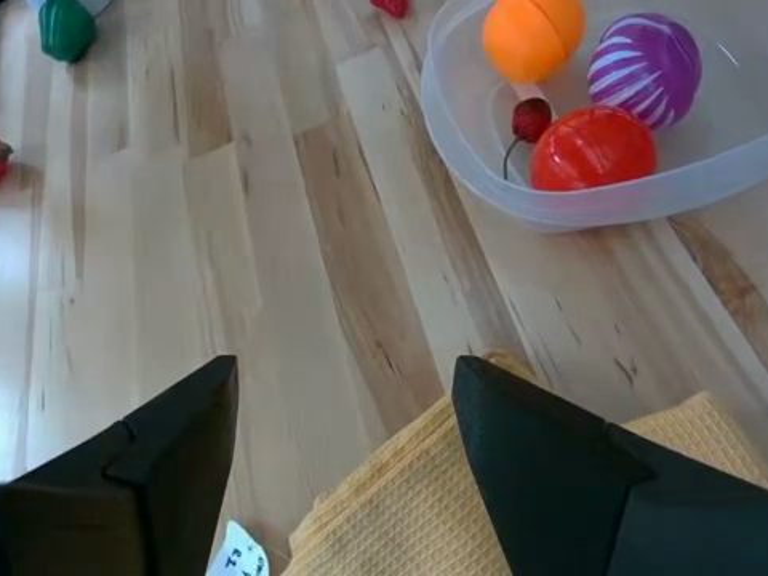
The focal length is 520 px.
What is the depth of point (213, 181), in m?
0.384
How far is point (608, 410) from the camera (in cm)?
23.9
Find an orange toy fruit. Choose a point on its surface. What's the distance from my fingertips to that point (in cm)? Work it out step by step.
Where the fingertips would meet: at (357, 383), depth ≈ 11.0 cm
Orange toy fruit: at (535, 29), depth ≈ 27.7 cm
Ahead = object depth − fingertip depth = 27.7 − 11.0 = 16.7 cm
Right of the fingertips ≈ 11.1 cm
Down from the fingertips ≈ -16.1 cm
Straight-line distance = √(ahead² + right² + down²) = √(16.7² + 11.1² + (-16.1)²) = 25.7 cm
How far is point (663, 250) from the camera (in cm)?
25.9
